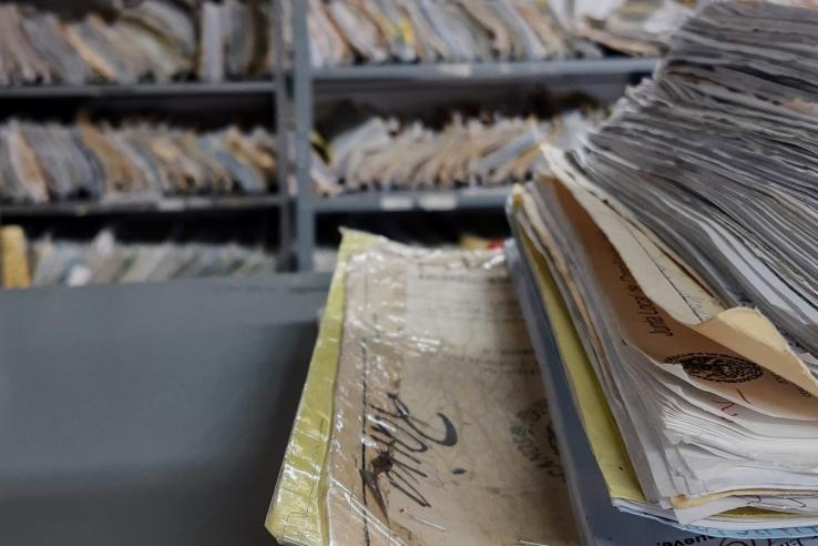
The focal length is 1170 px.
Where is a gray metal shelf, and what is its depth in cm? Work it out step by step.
Location: (482, 70)
Endpoints: (313, 77), (655, 63)
Apparent size = √((655 - 313)² + (77 - 63)²) = 342 px
True size ≈ 86.0 cm
Distance from the camera = focal length · true size / apparent size = 1170 · 86.0 / 342 = 294.2 cm
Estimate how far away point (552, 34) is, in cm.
294.8
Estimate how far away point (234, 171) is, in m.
3.03
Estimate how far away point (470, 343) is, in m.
1.65
